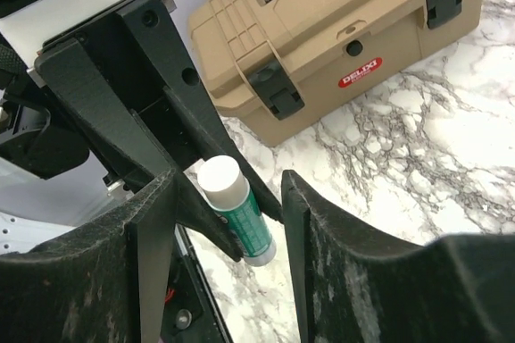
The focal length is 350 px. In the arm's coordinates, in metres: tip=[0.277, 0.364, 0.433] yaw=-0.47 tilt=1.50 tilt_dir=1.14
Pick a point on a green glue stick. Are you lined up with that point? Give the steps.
Green glue stick: at (223, 182)
Spot straight below the gripper: (229, 177)
Offset right in the image ≈ 0.003 m
Offset up in the image ≈ -0.008 m
Image right, in the arm's axes = (cos(yaw), sin(yaw)) = (cos(-0.47), sin(-0.47)) = (0.892, -0.453)
Image up, in the arm's axes = (-sin(yaw), cos(yaw)) = (0.453, 0.892)
Move = offset right × image right + offset up × image up = 0.003 × (0.892, -0.453) + (-0.008) × (0.453, 0.892) = (-0.001, -0.008) m
Goal = tip + move = (0.277, 0.364) + (-0.001, -0.008) = (0.276, 0.356) m
Length of the move = √((-0.001)² + (-0.008)²) = 0.008 m
Lined up (within 0.02 m)? 0.008 < 0.02, so yes
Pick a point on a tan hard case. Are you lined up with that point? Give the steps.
Tan hard case: at (312, 28)
Spot straight below the gripper: (229, 177)
Offset right in the image ≈ 0.012 m
Offset up in the image ≈ 0.325 m
Image right, in the arm's axes = (cos(yaw), sin(yaw)) = (cos(-0.47), sin(-0.47)) = (0.892, -0.453)
Image up, in the arm's axes = (-sin(yaw), cos(yaw)) = (0.453, 0.892)
Move = offset right × image right + offset up × image up = 0.012 × (0.892, -0.453) + 0.325 × (0.453, 0.892) = (0.158, 0.284) m
Goal = tip + move = (0.277, 0.364) + (0.158, 0.284) = (0.435, 0.648) m
Length of the move = √(0.158² + 0.284²) = 0.325 m
Lined up (within 0.02 m)? 0.325 ≥ 0.02, so no
